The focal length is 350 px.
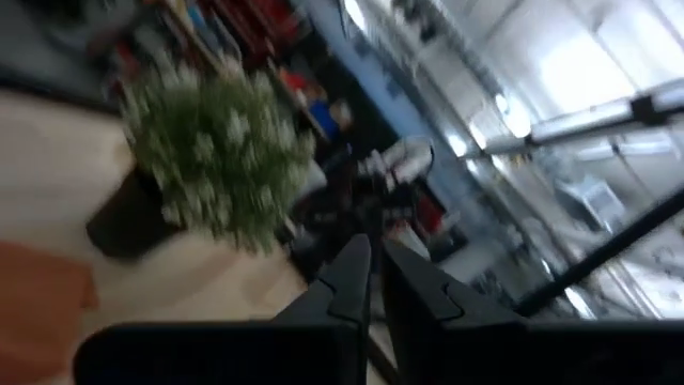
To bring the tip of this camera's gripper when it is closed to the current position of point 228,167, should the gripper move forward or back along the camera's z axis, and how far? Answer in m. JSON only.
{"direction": "forward", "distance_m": 0.174}

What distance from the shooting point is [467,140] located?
4.54 m

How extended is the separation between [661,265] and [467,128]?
7.899 feet

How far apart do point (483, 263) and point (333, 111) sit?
283.4 cm

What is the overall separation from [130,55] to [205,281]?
3153 millimetres

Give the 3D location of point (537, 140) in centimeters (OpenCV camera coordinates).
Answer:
(159.2, -45.2, 284.5)

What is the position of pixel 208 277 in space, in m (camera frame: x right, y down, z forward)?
(-0.170, 0.103, 0.431)

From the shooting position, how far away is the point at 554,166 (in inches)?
141.62

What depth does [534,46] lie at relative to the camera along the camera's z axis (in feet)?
10.61

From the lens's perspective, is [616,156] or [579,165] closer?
[616,156]

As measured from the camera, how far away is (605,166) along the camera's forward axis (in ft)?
10.95

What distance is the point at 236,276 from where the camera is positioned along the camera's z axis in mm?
490

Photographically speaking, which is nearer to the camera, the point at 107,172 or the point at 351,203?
the point at 107,172

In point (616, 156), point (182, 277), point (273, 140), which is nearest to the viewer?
point (273, 140)

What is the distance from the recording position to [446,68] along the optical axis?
174.43 inches

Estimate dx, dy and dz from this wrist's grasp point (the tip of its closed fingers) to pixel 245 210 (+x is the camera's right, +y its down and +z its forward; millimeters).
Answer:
(-95, -6, 186)

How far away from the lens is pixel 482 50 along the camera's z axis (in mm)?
3805

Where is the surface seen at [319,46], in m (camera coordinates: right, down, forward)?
(-0.344, -1.996, 4.632)

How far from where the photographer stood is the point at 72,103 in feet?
1.41

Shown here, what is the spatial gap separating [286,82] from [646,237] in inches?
171.62

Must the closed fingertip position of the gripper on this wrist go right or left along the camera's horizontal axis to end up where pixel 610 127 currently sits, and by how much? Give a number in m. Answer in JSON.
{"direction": "right", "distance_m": 1.507}

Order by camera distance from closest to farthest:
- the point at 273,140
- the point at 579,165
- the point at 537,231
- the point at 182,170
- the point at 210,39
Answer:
the point at 182,170 → the point at 273,140 → the point at 210,39 → the point at 579,165 → the point at 537,231

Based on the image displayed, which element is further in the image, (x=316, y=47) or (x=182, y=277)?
(x=316, y=47)

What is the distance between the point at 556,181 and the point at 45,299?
4.19m

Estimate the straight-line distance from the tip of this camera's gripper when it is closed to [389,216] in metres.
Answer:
0.50

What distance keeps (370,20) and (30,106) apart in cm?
484.3

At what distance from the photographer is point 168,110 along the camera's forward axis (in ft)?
0.91
